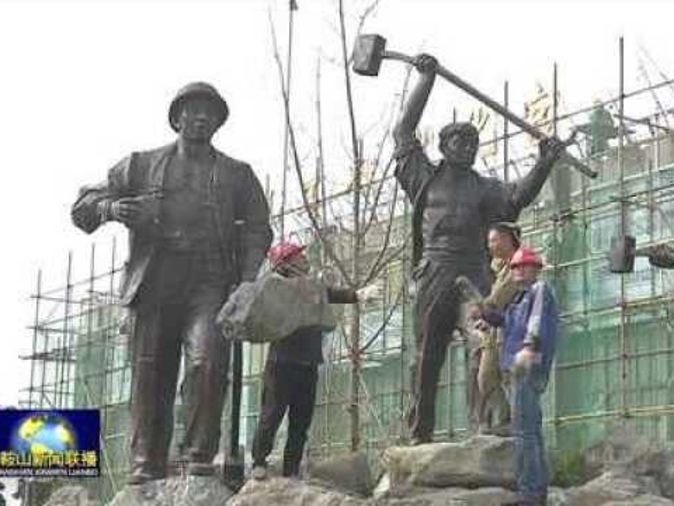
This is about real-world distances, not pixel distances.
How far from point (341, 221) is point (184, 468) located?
39.7 ft

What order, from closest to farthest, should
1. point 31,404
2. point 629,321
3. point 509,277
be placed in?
point 509,277, point 629,321, point 31,404

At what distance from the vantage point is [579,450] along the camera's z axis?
952 cm

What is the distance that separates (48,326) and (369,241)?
11.4m

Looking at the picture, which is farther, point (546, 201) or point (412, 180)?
point (546, 201)

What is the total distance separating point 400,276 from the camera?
22017 millimetres

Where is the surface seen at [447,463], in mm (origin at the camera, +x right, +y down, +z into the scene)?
(575, 1096, 7557)

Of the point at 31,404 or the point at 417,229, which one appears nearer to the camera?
the point at 417,229

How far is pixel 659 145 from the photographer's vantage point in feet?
67.1

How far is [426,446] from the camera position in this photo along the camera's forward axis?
25.8 feet

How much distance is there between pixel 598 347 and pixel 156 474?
12.6 metres

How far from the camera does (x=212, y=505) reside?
325 inches

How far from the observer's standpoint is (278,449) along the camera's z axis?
43.1 ft

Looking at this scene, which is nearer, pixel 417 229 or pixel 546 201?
pixel 417 229

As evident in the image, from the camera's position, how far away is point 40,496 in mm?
20852

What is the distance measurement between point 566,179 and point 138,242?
13.3 m

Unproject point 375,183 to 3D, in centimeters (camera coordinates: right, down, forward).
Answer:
(49, -89, 1846)

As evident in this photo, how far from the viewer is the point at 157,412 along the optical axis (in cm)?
902

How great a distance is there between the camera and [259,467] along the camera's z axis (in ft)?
27.9

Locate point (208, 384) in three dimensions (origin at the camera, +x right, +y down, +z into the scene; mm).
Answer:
(-760, 777, 8594)

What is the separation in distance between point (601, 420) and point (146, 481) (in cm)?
1199

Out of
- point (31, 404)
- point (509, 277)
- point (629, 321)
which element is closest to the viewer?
point (509, 277)

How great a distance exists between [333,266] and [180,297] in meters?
9.44
